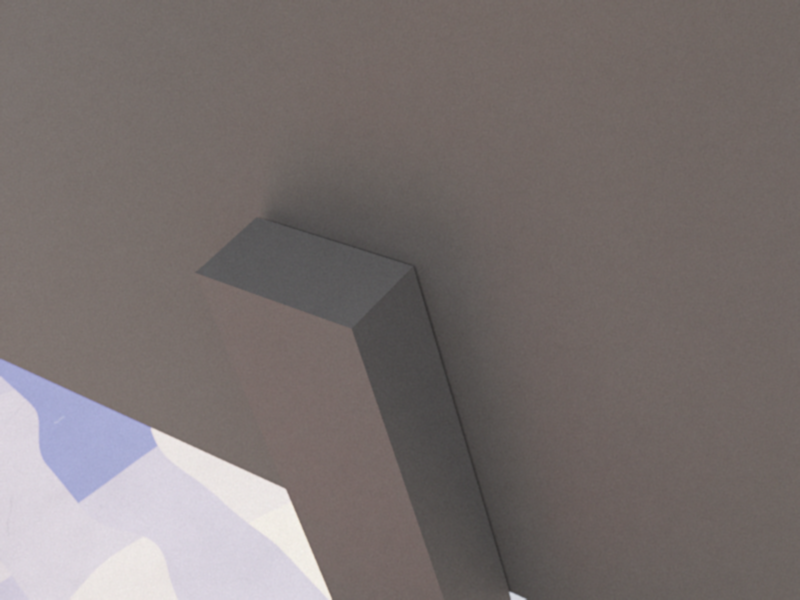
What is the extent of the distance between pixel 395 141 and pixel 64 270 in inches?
7.96

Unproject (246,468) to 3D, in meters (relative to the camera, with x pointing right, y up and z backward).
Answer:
(-0.054, -0.059, -0.524)

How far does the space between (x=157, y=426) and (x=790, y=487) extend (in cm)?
27.7

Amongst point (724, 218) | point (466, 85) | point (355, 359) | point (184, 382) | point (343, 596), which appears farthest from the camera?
point (184, 382)

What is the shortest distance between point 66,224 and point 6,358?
135mm

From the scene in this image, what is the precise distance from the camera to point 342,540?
44.5cm

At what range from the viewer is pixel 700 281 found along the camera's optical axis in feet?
1.03

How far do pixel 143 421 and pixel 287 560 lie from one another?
0.16 m

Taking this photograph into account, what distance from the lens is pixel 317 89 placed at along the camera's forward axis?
354 millimetres

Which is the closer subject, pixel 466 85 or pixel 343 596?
pixel 466 85

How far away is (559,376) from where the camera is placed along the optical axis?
368mm

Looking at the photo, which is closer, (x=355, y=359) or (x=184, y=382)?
(x=355, y=359)

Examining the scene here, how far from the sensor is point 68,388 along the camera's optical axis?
1.912 feet

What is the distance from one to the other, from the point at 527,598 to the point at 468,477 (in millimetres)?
57

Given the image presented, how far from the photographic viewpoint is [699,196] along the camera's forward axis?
29.7 cm

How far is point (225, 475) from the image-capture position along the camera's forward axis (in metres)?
0.74

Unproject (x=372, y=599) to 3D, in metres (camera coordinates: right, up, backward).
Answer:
(-0.008, -0.092, -0.459)

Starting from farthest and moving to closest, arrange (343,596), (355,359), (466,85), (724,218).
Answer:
(343,596) → (355,359) → (466,85) → (724,218)

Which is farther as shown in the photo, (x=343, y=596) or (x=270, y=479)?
(x=270, y=479)

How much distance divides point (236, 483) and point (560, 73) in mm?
473

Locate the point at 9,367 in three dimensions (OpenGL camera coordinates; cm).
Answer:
(-22.2, -3.8, -85.2)

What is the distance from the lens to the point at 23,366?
1.963 feet

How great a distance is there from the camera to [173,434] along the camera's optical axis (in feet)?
1.79
